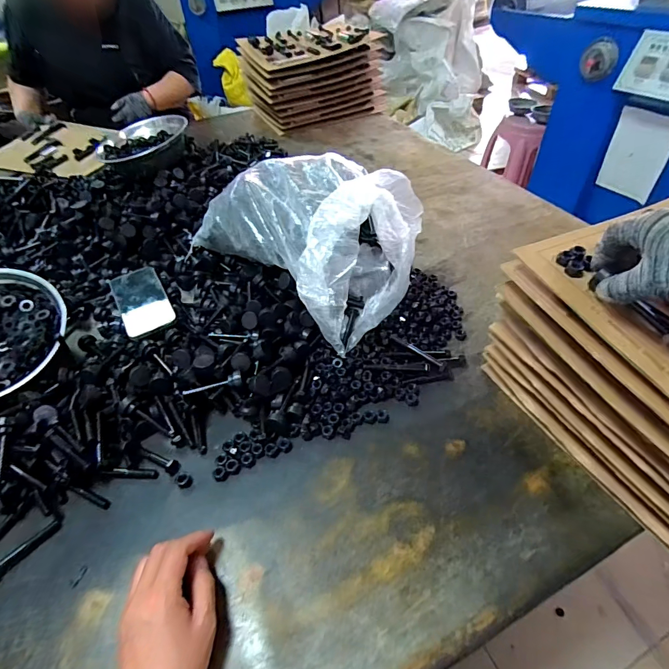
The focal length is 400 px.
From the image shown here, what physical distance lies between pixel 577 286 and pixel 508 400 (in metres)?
0.191

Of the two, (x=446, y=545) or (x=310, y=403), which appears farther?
(x=310, y=403)

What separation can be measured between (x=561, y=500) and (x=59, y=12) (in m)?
1.680

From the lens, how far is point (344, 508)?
17.58 inches

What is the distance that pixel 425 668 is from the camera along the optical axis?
348 millimetres

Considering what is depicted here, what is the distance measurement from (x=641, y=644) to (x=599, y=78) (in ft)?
5.450

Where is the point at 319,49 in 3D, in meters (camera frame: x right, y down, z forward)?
(-0.045, -0.837, 1.165)

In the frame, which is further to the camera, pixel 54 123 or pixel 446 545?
pixel 54 123

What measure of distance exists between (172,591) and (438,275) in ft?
1.953

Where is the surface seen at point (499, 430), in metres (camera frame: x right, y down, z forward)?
(0.209, 0.122, 0.501)

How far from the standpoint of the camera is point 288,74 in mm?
1124

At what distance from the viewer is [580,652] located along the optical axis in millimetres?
901

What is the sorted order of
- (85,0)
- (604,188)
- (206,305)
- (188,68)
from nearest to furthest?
(206,305) → (85,0) → (188,68) → (604,188)

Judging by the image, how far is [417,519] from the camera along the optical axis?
0.435 metres

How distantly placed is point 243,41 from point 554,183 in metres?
1.333

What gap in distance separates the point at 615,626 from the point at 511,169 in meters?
1.766

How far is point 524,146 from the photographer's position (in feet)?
6.008

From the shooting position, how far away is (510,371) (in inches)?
20.03

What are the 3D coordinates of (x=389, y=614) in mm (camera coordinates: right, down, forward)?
(52, 264, 374)

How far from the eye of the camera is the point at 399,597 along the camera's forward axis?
384 mm

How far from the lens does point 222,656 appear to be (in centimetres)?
36.1

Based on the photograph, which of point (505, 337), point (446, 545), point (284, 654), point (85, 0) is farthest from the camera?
point (85, 0)

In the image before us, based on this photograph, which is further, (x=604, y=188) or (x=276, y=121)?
(x=604, y=188)
